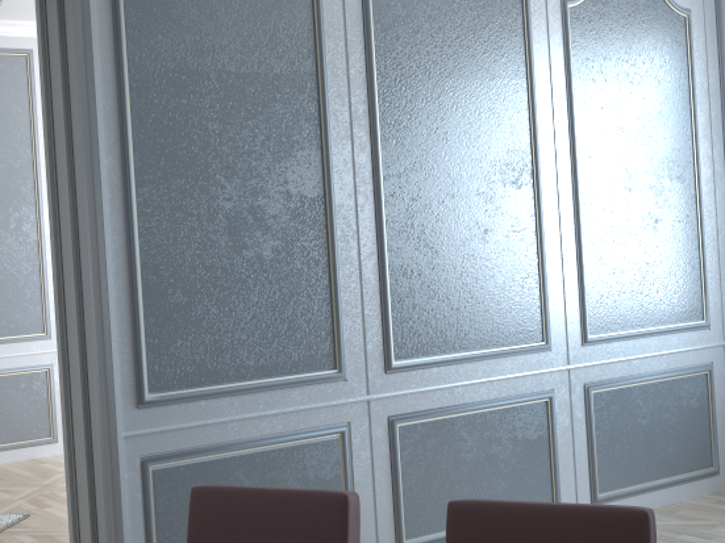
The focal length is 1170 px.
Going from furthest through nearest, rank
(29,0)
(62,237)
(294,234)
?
(29,0), (294,234), (62,237)

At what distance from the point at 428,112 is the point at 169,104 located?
3.61 ft

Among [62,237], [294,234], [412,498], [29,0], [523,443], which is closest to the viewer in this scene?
[62,237]

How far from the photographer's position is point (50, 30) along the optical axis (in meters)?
3.75

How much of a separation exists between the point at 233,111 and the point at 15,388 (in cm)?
388

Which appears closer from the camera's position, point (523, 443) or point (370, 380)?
point (370, 380)

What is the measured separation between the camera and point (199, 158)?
384cm

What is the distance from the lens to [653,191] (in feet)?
17.0

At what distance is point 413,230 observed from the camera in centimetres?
438

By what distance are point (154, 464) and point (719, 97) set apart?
10.6 ft

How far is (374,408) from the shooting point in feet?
14.0

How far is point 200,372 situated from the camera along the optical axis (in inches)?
151

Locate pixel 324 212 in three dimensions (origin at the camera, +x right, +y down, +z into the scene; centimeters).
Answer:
(-14, -21, 414)

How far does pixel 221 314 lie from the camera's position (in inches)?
153

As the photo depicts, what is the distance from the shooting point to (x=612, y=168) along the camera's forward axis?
504 centimetres

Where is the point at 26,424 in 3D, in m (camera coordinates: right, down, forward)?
(-2.10, 0.96, 7.19)

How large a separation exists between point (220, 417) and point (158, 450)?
0.25 metres

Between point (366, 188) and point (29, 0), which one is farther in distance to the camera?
point (29, 0)

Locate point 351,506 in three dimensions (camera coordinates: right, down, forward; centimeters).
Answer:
(-3, 56, 281)

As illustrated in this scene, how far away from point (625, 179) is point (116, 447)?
2.57m

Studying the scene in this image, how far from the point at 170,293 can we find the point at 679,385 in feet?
8.36

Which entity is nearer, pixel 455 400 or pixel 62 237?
pixel 62 237

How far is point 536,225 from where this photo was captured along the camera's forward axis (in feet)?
15.6
